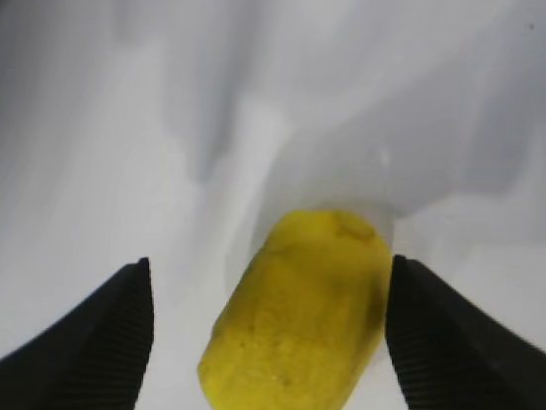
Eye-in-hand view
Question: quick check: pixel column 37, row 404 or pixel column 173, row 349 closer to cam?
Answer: pixel column 37, row 404

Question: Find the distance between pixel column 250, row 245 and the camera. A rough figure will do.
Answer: roughly 0.17m

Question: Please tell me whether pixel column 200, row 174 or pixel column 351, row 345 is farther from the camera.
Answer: pixel column 200, row 174

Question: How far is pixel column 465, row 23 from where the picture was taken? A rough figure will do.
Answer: roughly 0.15m

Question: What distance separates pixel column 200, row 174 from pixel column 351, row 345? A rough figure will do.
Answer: roughly 0.08m

